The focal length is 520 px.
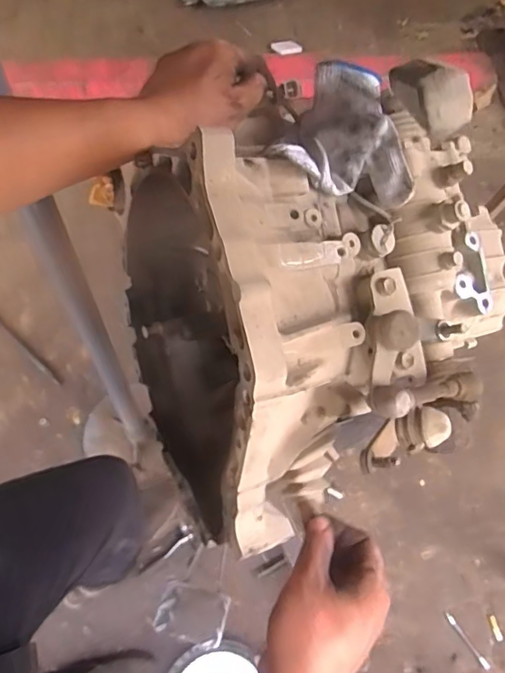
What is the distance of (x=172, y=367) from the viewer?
60.0 centimetres

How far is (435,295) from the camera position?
18.53 inches

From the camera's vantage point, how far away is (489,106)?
1.89 metres

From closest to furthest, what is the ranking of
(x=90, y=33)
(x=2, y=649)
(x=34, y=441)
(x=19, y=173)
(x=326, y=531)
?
(x=19, y=173) → (x=326, y=531) → (x=2, y=649) → (x=34, y=441) → (x=90, y=33)

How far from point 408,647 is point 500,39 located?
7.621 ft

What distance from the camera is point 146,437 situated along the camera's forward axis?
1.39 m

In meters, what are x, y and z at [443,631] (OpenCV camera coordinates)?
(0.436, 0.669, 1.187)

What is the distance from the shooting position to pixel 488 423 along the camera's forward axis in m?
1.41

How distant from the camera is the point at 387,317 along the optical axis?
404 millimetres

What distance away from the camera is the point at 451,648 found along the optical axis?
3.841 ft

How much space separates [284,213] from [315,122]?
0.449 feet

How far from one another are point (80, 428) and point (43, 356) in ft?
0.79

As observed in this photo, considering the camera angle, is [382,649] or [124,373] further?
[124,373]

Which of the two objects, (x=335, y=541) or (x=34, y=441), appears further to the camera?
(x=34, y=441)

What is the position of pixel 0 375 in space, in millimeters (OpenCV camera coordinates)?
(-697, 106, 1459)

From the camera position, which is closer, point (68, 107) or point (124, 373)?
point (68, 107)

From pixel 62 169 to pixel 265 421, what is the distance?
24.4 centimetres

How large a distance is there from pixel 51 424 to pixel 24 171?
3.869ft

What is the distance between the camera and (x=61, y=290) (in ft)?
4.94

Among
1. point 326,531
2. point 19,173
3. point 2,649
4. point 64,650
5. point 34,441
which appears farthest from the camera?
point 34,441

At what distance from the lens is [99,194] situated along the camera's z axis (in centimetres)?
55.1

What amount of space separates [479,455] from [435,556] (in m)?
0.29

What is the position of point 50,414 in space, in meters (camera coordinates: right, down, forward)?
(-0.552, 0.211, 1.438)
